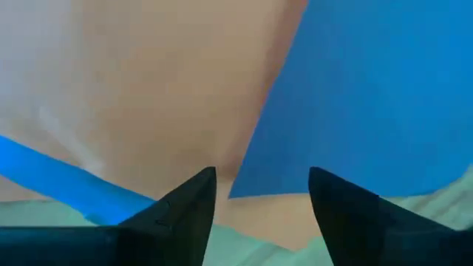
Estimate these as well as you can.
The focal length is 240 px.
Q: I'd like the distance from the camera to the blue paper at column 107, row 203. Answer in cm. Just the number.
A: 11.2
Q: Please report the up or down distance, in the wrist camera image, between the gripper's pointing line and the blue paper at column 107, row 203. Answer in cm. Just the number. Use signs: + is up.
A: -1.3
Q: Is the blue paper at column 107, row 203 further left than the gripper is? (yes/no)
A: Yes
